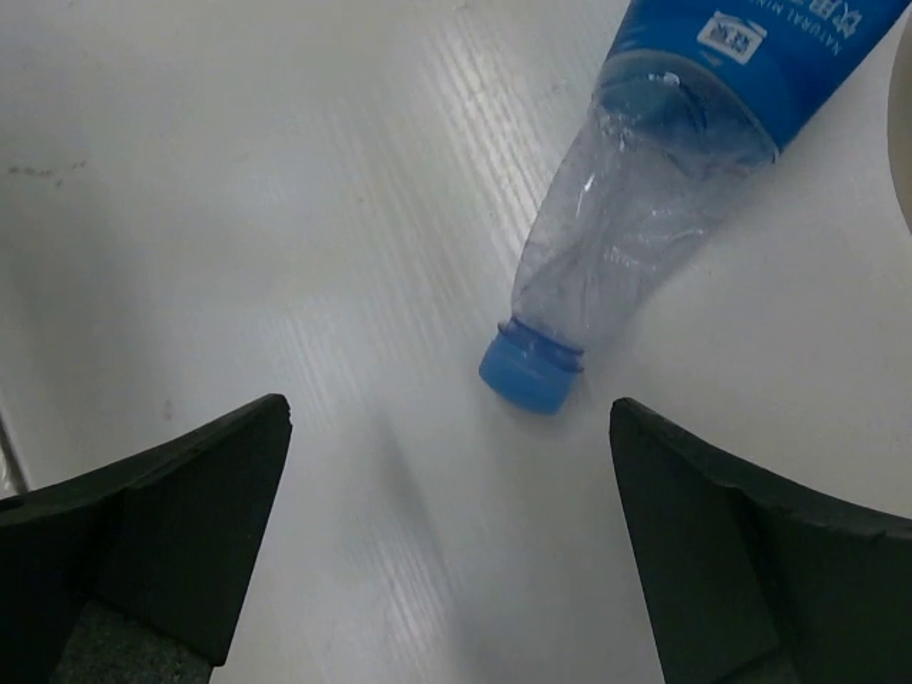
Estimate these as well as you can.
the cap aperture needed (inches):
1.2
the cap z distance from camera (inches):
7.4
